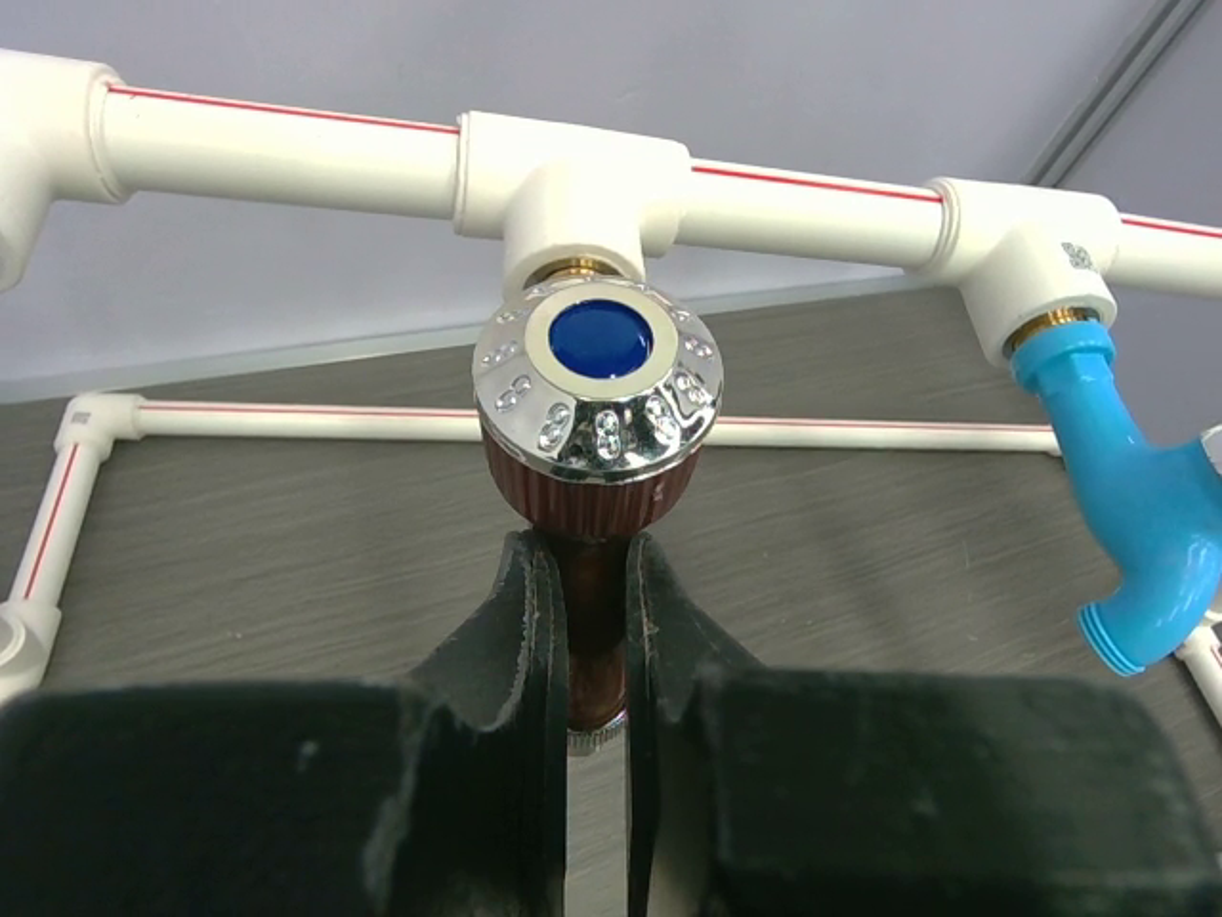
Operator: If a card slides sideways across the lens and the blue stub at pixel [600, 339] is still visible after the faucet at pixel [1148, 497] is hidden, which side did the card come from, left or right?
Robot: Right.
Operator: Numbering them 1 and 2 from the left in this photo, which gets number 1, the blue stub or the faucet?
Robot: The blue stub.
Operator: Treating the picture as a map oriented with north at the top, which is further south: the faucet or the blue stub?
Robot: The faucet.
